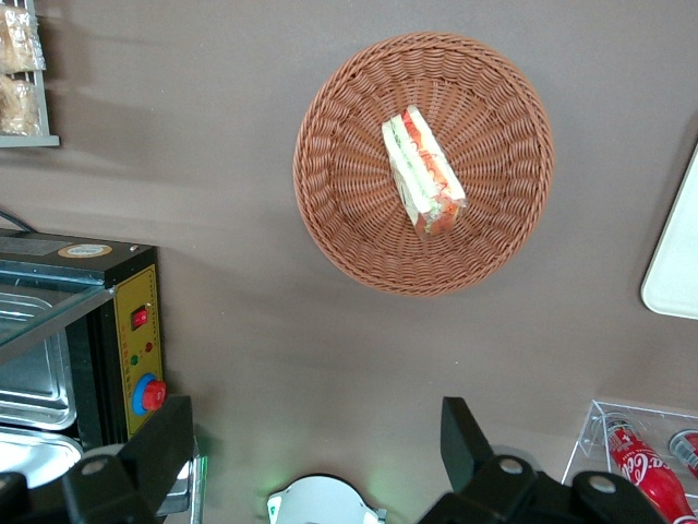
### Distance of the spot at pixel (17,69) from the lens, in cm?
50.7

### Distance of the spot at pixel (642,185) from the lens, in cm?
51.7

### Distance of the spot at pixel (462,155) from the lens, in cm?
51.3

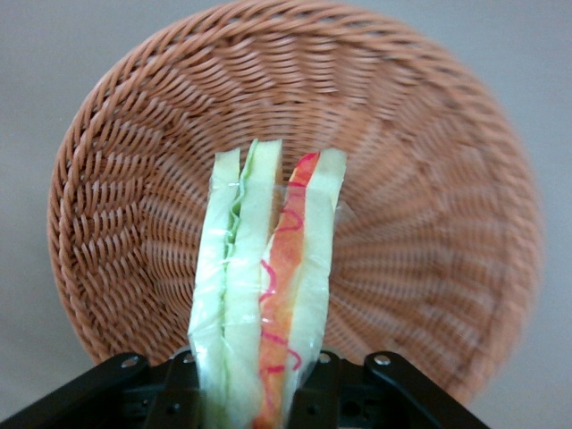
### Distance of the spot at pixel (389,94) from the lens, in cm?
19.7

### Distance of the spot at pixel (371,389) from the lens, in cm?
10.5

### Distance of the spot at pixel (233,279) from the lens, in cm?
11.6

